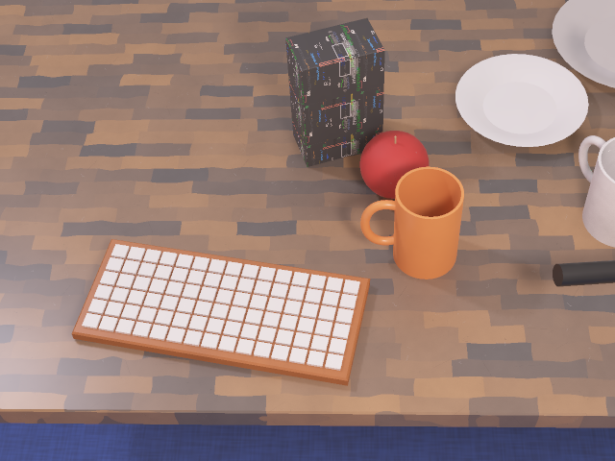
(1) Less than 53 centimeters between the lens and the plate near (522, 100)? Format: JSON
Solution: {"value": false}
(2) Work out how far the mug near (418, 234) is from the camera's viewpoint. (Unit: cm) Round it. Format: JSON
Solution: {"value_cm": 106}
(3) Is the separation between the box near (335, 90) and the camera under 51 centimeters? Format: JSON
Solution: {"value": false}
